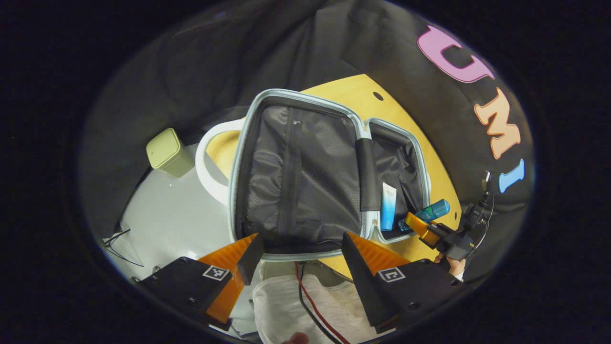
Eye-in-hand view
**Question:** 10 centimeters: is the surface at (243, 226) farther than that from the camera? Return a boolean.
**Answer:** True

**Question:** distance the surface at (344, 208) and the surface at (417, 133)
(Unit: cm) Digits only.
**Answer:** 59.9

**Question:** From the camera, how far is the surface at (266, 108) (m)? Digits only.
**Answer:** 0.267

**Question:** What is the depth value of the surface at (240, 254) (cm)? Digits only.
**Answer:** 9.4

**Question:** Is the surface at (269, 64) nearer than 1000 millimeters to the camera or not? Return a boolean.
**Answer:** True

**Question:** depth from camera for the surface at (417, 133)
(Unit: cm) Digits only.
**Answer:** 53.6

